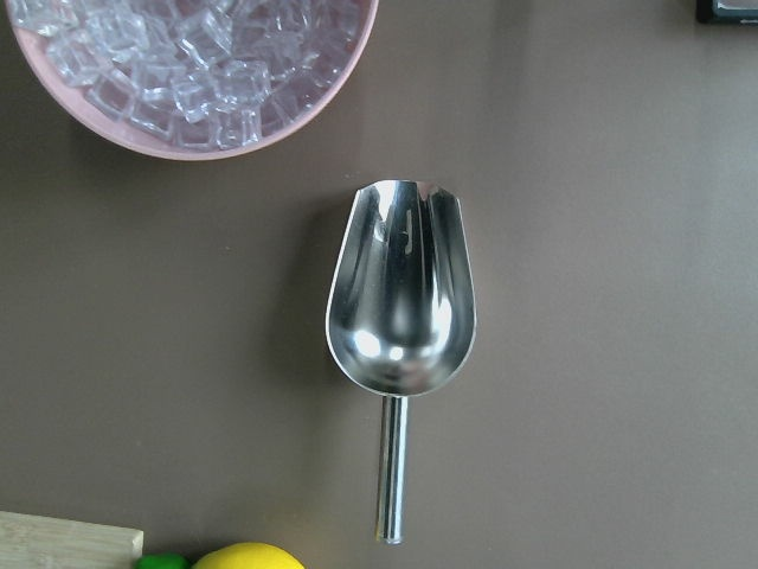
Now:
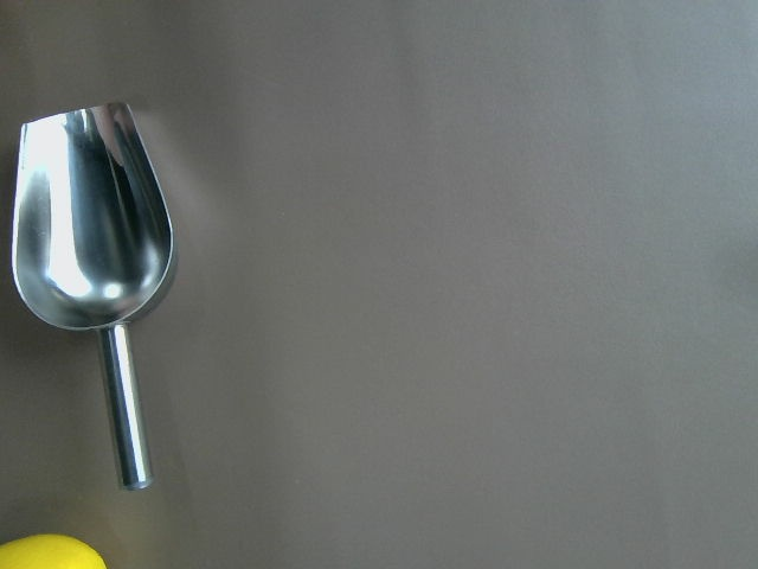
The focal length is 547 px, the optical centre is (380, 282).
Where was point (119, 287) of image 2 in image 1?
[402, 350]
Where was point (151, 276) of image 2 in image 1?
[433, 347]
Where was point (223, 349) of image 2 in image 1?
[459, 421]
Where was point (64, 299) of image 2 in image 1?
[360, 357]
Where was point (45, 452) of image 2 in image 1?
[276, 468]
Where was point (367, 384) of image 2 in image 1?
[575, 485]
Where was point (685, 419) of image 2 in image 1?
out of view
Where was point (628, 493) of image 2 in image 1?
out of view
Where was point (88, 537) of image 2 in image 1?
[293, 549]
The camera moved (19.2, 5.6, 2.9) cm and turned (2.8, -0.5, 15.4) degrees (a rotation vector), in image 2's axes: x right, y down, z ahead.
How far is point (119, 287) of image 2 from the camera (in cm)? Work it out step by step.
Match in image 1: (402, 350)
Lens distortion: small
Corrected for the turn = (402, 350) rotated by (-2.8, 0.5, -15.4) degrees = (428, 368)
Shift in x = 428 − 119 = 309 px
Pixels from centre = 428 − 380 = 48 px
Depth = (focal length × move right − pixels from centre × move ahead) / shift = (547 × 19.2 − 48 × 2.9) / 309 = (10502.4 − 139.2) / 309 = 10363.2 / 309 = 33.5 cm
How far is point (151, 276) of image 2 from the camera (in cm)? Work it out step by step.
Match in image 1: (433, 347)
Lens distortion: small
Corrected for the turn = (433, 347) rotated by (-2.8, 0.5, -15.4) degrees = (457, 357)
Shift in x = 457 − 151 = 306 px
Pixels from centre = 457 − 380 = 77 px
Depth = (focal length × move right − pixels from centre × move ahead) / shift = (547 × 19.2 − 77 × 2.9) / 306 = (10502.4 − 223.3) / 306 = 10279.1 / 306 = 33.6 cm
